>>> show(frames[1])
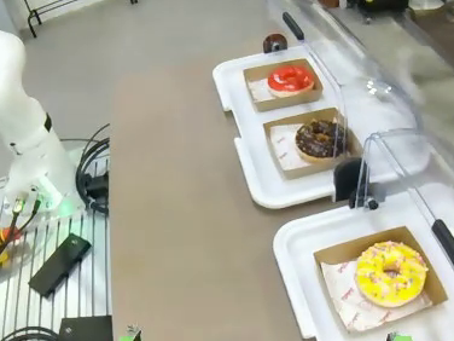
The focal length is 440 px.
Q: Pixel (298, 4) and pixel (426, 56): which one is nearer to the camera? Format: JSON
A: {"estimate": "pixel (298, 4)"}
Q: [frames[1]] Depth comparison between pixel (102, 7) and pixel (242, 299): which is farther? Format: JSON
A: {"estimate": "pixel (102, 7)"}
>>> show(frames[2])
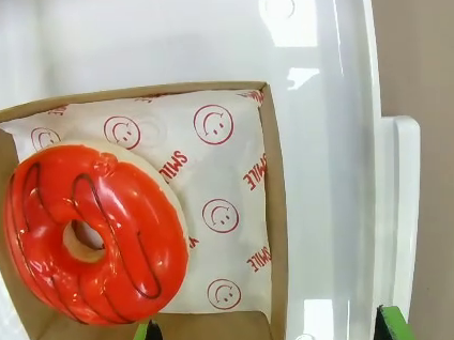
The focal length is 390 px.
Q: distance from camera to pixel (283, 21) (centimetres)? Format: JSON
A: {"estimate_cm": 15.2}
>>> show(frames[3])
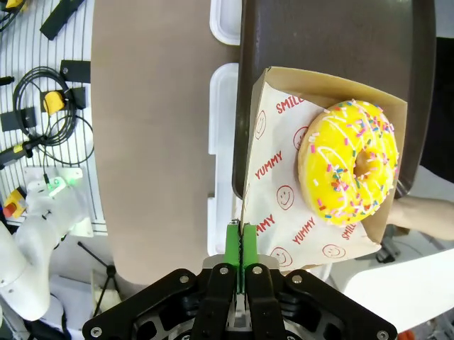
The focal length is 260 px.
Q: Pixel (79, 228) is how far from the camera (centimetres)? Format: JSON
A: {"estimate_cm": 72.2}
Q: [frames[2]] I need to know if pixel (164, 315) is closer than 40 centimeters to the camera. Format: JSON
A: {"estimate": true}
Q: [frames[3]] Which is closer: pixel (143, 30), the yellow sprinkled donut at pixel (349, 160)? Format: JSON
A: {"estimate": "yellow sprinkled donut at pixel (349, 160)"}
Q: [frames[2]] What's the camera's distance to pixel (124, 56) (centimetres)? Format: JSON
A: {"estimate_cm": 16.4}
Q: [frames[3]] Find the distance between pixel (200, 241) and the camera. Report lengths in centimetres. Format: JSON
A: {"estimate_cm": 61.3}
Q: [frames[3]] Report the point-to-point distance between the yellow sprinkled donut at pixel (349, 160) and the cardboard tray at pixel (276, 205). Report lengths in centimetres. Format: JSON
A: {"estimate_cm": 6.3}
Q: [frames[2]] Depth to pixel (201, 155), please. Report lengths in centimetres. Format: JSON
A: {"estimate_cm": 17.1}
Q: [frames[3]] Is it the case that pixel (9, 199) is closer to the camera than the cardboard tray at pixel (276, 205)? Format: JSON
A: {"estimate": false}
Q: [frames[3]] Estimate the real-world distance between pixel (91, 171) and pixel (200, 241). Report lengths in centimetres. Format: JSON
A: {"estimate_cm": 37.7}
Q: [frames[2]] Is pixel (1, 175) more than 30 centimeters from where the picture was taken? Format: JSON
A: {"estimate": false}
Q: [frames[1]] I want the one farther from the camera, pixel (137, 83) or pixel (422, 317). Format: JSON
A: {"estimate": "pixel (137, 83)"}
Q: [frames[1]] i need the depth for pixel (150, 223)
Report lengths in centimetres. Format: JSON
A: {"estimate_cm": 70.9}
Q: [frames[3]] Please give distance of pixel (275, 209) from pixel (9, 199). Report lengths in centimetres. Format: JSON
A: {"estimate_cm": 86.0}
